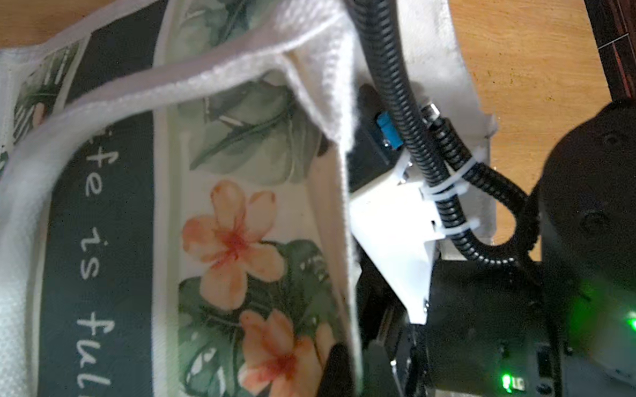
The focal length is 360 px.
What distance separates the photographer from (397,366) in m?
0.166

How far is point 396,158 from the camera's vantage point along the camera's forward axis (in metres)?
0.146

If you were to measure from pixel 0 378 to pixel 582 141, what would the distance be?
0.241 m

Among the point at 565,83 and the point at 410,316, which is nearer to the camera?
the point at 410,316

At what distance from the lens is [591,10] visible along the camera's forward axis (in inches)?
26.21

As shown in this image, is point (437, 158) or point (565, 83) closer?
point (437, 158)

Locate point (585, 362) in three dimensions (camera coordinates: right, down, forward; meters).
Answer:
(0.103, 0.058, 0.137)

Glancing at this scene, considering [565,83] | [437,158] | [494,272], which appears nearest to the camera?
[437,158]

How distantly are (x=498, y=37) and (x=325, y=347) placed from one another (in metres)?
0.584

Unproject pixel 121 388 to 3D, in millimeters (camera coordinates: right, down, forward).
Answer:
(-73, 66, 151)

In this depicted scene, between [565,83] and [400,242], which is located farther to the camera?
[565,83]

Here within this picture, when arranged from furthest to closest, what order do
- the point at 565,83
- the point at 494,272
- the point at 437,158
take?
the point at 565,83
the point at 494,272
the point at 437,158

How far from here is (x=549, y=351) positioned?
147 millimetres

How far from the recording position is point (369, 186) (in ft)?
0.487

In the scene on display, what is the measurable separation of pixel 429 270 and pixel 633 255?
9.1 cm

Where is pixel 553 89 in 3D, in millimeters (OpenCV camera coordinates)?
(408, -176, 576)

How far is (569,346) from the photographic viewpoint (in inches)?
5.28

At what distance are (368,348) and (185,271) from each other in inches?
2.95

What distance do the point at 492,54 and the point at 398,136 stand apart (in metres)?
0.488

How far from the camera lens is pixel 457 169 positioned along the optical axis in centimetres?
15.0

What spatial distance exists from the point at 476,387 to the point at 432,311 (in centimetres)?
3.3

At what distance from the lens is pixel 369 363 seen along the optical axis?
8.8 cm

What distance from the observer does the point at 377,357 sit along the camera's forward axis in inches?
3.52
